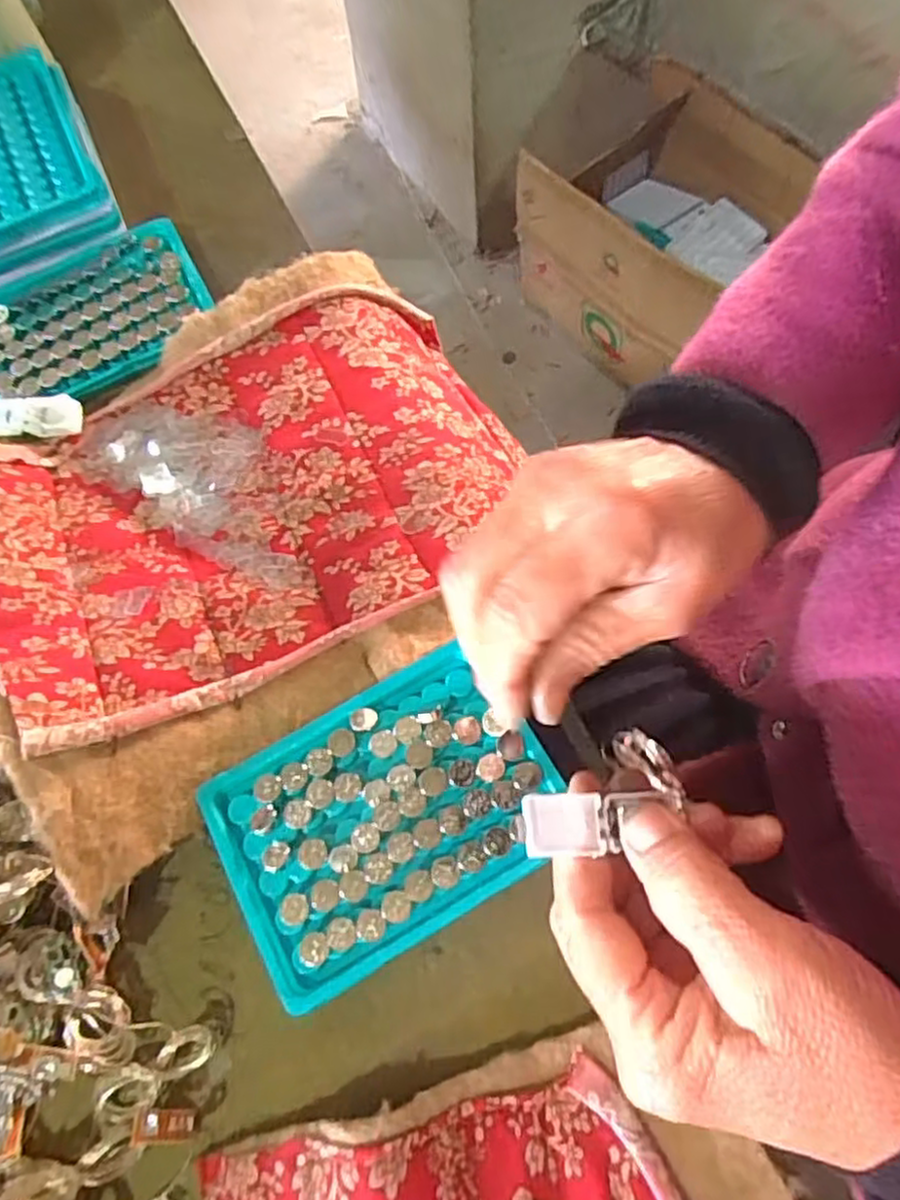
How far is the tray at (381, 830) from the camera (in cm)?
28.9
